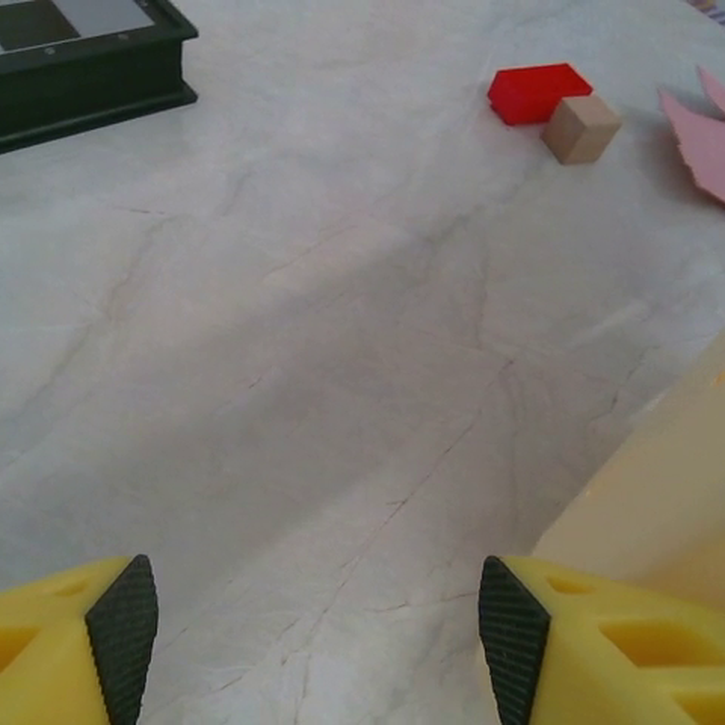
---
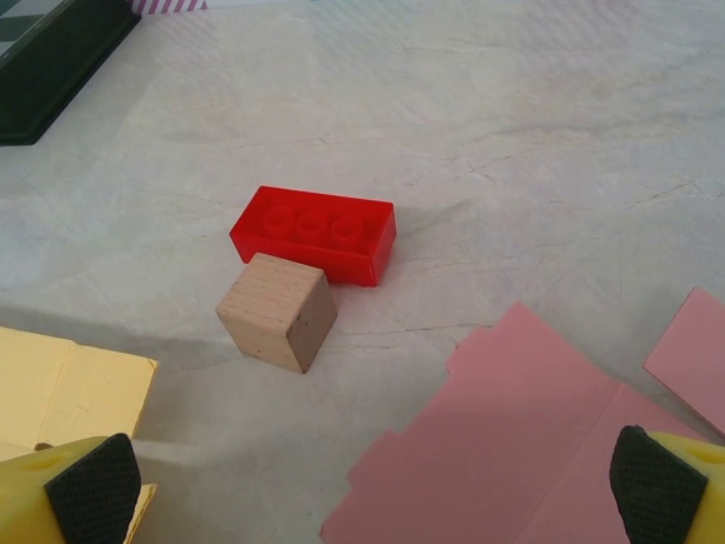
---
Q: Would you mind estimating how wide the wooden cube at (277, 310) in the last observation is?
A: The width of the wooden cube at (277, 310) in the last observation is 41 millimetres.
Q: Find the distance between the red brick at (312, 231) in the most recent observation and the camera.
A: Along the camera's viewing axis, the red brick at (312, 231) in the most recent observation is 200 millimetres out.
